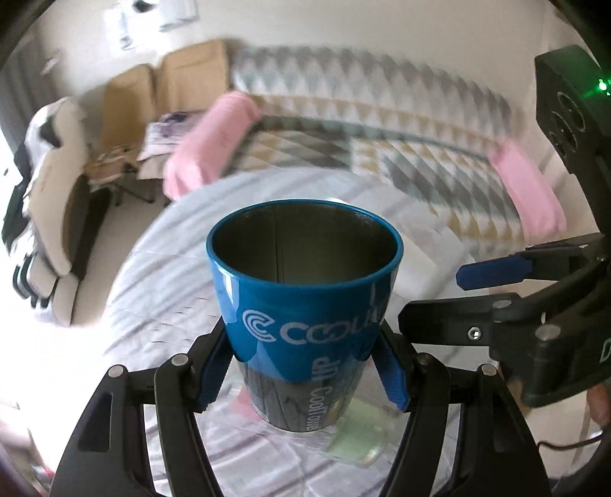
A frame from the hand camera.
- Point to a sofa, then give the depth in inches.
- (x=382, y=126), 39.3 inches
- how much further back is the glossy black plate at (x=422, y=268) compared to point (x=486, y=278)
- I'd need a view that shows the glossy black plate, and this one doesn't.
- How far do you reckon point (x=126, y=205) is from point (x=140, y=138)?
- 19.9 inches.
- Where in the image do you see the round table, and how far from the camera (in inches)?
- (x=159, y=268), 11.4 inches
